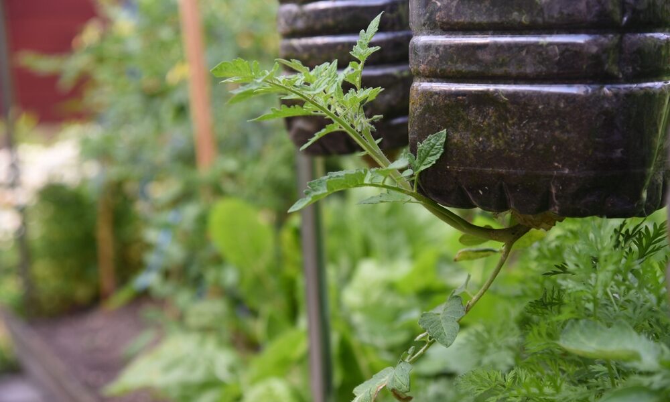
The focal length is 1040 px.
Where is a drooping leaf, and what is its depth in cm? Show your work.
Position in the image: (341, 183)
Opposite edges: (289, 210), (393, 170)
Span in the image = sqrt((393 - 289)**2 + (210 - 170)**2) = 111 px
Real span ~ 7.3 cm
Distance = focal length * real span / span in the image = 1040 * 7.3 / 111 = 68.4 cm
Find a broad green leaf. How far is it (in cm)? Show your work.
Position in the image: (180, 366)
Opposite edges: (105, 388), (238, 356)
Span in the image = sqrt((238 - 105)**2 + (388 - 356)**2) = 137 px
Real span ~ 20.1 cm
Distance = focal length * real span / span in the image = 1040 * 20.1 / 137 = 152.6 cm
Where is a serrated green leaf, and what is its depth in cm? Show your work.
Position in the image: (610, 344)
Opposite edges: (561, 333), (659, 354)
Span in the image = sqrt((659 - 561)**2 + (354 - 333)**2) = 100 px
Real span ~ 6.1 cm
Distance = focal length * real span / span in the image = 1040 * 6.1 / 100 = 63.4 cm
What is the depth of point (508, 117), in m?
0.66
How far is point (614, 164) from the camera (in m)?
0.66
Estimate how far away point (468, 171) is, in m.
0.68
